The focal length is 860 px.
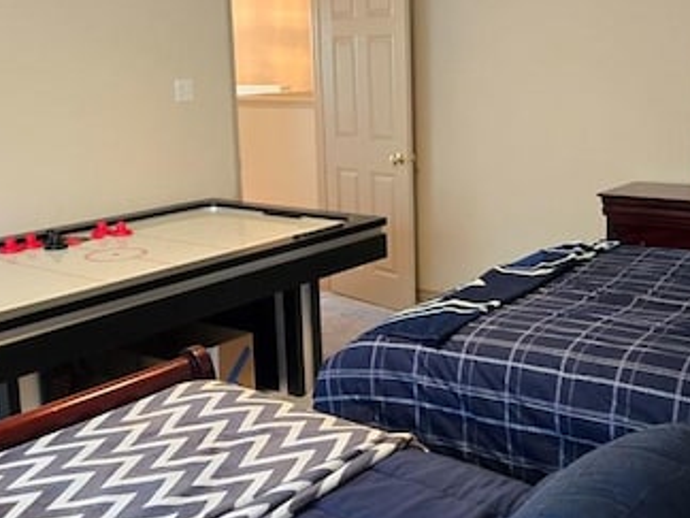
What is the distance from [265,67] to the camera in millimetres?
6849

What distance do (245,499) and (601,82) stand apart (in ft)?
10.8

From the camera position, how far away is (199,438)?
1.78 meters

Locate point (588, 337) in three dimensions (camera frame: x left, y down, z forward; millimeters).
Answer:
(-644, 206, 2260)

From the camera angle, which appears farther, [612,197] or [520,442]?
[612,197]

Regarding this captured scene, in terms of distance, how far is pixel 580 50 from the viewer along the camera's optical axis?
4.23 metres

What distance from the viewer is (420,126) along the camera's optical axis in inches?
194

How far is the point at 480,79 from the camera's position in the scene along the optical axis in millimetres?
4624

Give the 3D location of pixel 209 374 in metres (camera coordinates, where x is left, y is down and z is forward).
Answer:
(0.35, 0.29, 2.26)

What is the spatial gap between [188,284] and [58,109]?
4.86ft

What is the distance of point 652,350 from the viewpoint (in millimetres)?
2145

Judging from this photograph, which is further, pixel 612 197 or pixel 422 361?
pixel 612 197

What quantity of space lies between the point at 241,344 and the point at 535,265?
120 centimetres

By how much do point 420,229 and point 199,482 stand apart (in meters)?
3.60

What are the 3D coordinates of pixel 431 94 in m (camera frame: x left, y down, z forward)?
(-0.50, -0.94, 4.84)

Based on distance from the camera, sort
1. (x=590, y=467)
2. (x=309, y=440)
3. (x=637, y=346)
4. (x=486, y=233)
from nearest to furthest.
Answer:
(x=590, y=467), (x=309, y=440), (x=637, y=346), (x=486, y=233)

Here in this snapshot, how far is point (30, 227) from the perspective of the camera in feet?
12.6

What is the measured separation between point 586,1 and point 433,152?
122cm

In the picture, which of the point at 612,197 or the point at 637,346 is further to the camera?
the point at 612,197

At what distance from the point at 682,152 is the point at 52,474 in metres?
3.32

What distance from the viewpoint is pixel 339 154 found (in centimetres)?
519

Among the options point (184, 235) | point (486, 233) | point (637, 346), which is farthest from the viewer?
point (486, 233)

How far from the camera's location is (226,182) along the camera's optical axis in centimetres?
467
